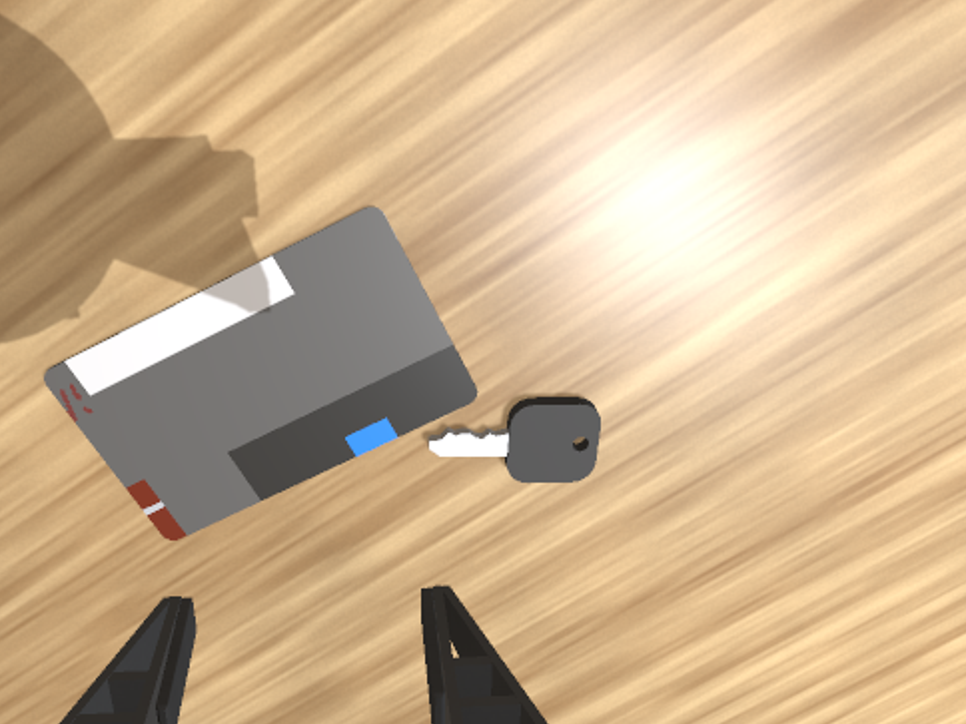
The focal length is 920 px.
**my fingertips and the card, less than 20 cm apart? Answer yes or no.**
Yes

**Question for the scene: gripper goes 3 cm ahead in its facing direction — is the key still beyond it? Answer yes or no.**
Yes

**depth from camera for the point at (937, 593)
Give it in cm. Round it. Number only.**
25

